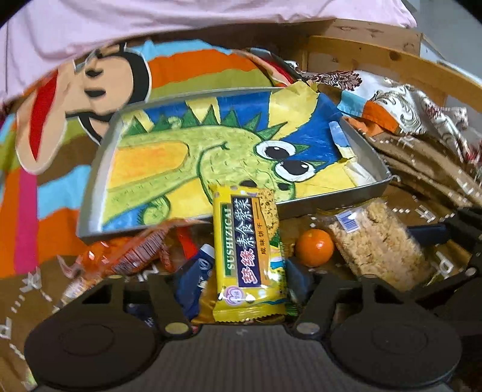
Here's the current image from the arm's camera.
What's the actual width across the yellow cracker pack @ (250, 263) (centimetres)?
4.6 centimetres.

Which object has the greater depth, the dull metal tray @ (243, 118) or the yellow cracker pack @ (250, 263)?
The dull metal tray.

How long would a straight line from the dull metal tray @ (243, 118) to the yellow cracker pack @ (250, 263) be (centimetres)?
27.2 centimetres.

